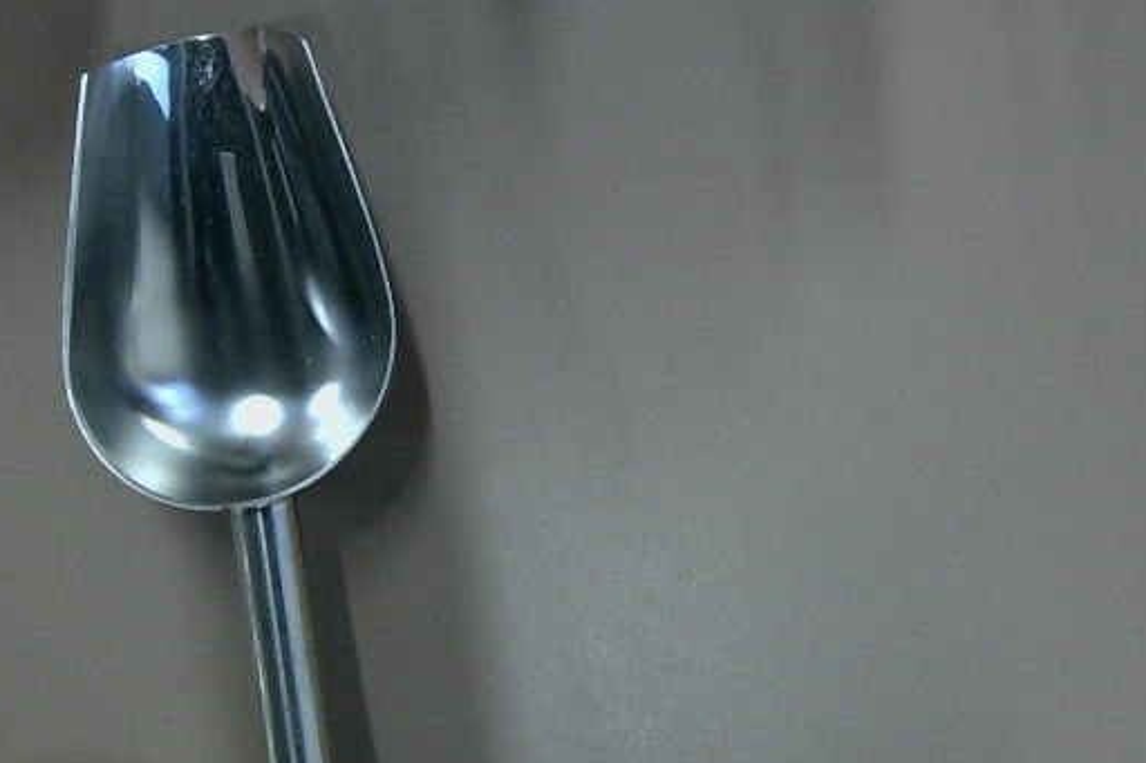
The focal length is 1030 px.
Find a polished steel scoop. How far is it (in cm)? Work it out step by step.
Pixel: (229, 321)
Opposite edges: (79, 427), (363, 436)
Apparent size = √((363 - 79)² + (436 - 427)²) = 284 px
Physical size ≈ 8.3 cm
Distance = focal length × physical size / apparent size = 1030 × 8.3 / 284 = 30.1 cm
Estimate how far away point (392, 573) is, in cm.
34.8
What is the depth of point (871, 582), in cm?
34.7
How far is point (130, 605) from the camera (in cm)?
34.9
